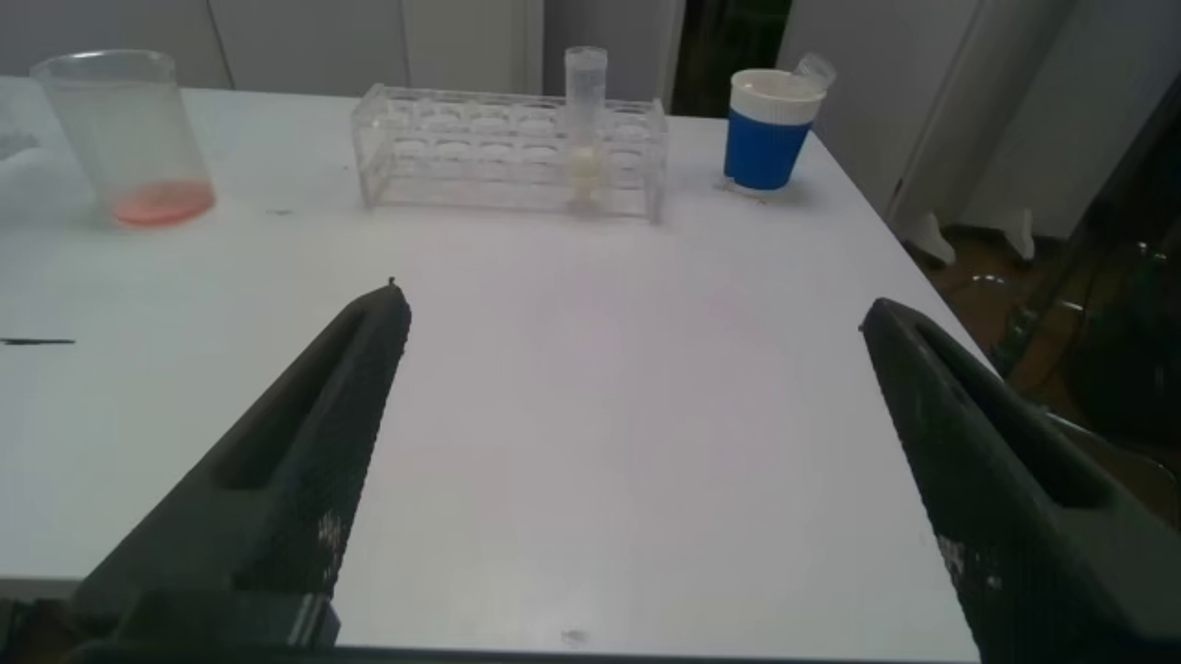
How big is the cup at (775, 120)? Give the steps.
Real size ≈ 10.0 cm
Endpoints: (770, 188), (779, 70)
Apparent size = √((779 - 770)² + (188 - 70)²) = 118 px
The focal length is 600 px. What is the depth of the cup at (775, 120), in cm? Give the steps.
Distance from the camera = focal length · real size / apparent size = 600 · 10.0 / 118 = 50.8 cm
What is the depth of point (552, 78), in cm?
128.1
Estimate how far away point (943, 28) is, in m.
1.361
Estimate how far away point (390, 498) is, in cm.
28.0
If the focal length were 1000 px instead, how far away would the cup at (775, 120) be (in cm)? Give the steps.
Distance from the camera = focal length · real size / apparent size = 1000 · 10.0 / 118 = 84.7 cm
